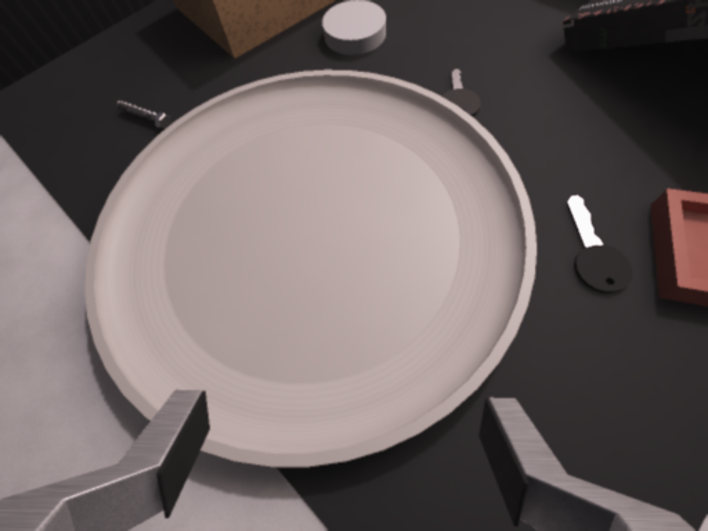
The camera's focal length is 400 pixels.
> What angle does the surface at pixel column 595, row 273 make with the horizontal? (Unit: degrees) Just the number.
0
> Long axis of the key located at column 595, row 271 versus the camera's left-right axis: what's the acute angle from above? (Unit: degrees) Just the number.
76
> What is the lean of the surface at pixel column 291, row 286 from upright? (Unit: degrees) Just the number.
90
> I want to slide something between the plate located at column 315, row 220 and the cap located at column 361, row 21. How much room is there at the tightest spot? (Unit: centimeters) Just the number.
4
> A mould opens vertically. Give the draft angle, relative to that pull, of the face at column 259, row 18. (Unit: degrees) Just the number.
0
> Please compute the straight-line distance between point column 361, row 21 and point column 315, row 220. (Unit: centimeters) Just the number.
16
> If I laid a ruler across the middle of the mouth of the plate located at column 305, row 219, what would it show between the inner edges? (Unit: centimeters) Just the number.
22
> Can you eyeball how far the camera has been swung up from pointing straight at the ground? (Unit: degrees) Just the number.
27
